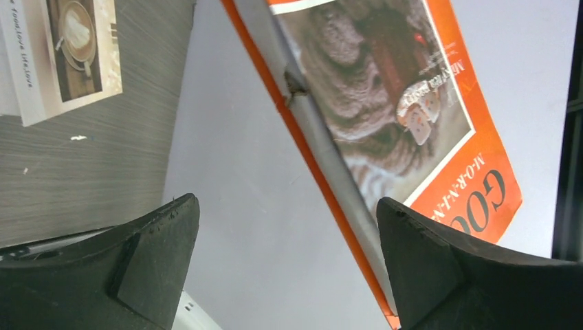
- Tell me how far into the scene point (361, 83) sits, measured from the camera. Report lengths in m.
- Around 0.186m.
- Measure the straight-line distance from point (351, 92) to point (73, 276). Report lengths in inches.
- Looks like 6.3in.
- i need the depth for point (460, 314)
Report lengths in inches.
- That's 3.0in.
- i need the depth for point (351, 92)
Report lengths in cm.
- It's 18.1cm away.
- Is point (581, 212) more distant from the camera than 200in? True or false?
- false
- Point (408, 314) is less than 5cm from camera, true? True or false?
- false
